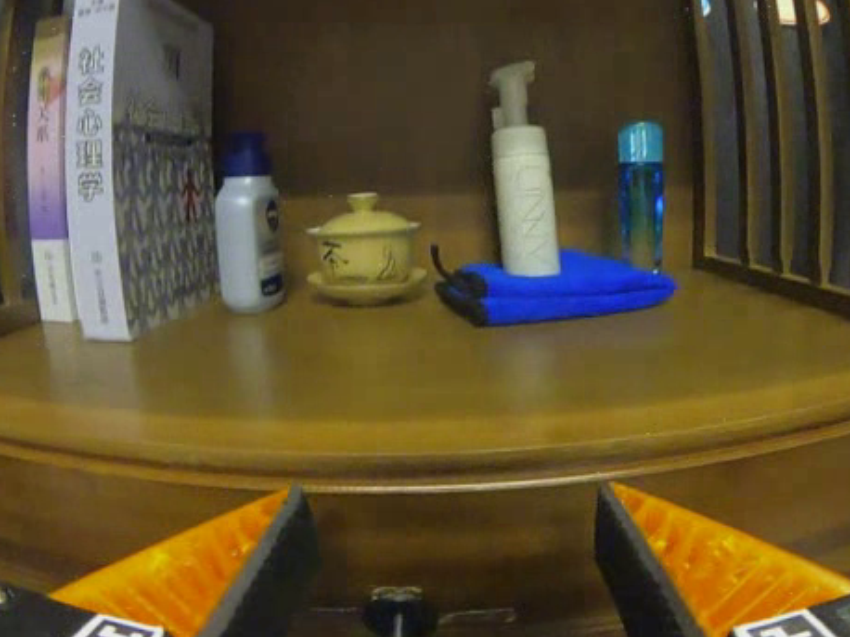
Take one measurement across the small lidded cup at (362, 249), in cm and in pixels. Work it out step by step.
Actual size ≈ 7.5 cm
Edge pixels: (316, 249), (418, 249)
Size in the image = 418 − 316 = 102 px
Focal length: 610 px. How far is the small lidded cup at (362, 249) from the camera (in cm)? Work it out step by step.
Depth = focal length × actual size ÷ size in the image = 610 × 7.5 ÷ 102 = 44.9 cm
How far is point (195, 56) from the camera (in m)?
0.474
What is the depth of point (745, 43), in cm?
44.2
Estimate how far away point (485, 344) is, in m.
0.316
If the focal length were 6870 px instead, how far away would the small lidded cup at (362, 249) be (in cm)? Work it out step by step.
Depth = focal length × actual size ÷ size in the image = 6870 × 7.5 ÷ 102 = 505.1 cm
